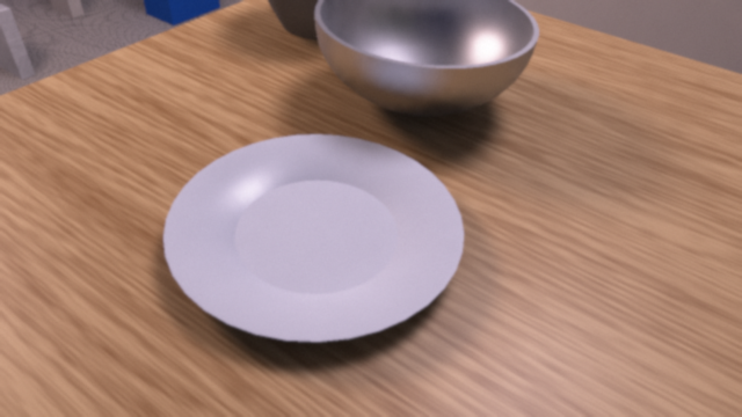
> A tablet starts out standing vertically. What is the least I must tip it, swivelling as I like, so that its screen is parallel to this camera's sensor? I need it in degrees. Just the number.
42
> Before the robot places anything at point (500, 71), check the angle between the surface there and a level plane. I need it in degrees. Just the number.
86
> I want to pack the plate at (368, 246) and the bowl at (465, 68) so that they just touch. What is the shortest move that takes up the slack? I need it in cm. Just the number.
3
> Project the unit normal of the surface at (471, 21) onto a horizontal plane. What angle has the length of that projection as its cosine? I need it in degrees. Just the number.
25
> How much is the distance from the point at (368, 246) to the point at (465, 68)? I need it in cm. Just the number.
13
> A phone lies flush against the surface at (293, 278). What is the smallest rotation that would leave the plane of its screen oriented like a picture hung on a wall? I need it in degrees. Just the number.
90
